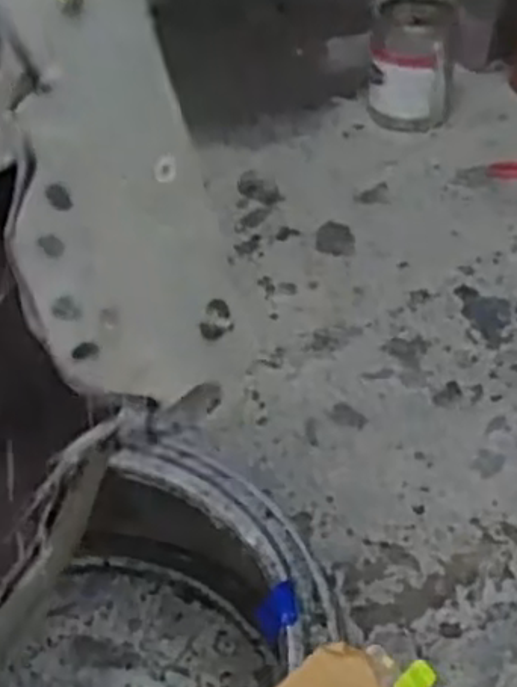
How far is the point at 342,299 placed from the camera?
1.691m

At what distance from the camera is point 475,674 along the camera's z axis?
120.0 centimetres

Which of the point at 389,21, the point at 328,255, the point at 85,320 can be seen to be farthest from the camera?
the point at 389,21

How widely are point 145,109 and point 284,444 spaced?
1.051 m

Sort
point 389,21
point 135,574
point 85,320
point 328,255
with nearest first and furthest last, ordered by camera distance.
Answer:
point 85,320 < point 135,574 < point 328,255 < point 389,21

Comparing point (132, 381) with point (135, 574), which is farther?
point (135, 574)

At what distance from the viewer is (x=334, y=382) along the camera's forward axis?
5.039ft

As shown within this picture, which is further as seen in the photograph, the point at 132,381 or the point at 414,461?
the point at 414,461

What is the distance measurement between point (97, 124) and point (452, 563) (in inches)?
40.14

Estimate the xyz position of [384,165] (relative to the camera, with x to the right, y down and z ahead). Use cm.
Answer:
(24.0, -33.4, 194.9)

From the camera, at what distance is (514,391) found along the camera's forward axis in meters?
1.513

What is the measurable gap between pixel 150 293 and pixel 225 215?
4.523 feet

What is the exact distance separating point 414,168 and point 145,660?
1.108m

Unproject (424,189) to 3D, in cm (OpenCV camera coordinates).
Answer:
(30.6, -28.1, 188.9)

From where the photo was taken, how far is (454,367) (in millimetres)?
1556

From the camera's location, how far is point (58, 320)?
438 millimetres

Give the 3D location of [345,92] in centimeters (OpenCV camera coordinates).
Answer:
(18.0, -51.0, 212.7)

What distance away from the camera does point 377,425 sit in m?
1.474

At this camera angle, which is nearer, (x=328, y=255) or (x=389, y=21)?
(x=328, y=255)

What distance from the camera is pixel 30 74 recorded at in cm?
40.6

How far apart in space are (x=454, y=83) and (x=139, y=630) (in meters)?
1.272

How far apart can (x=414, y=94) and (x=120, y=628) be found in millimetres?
1220

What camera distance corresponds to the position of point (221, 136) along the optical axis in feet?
6.353
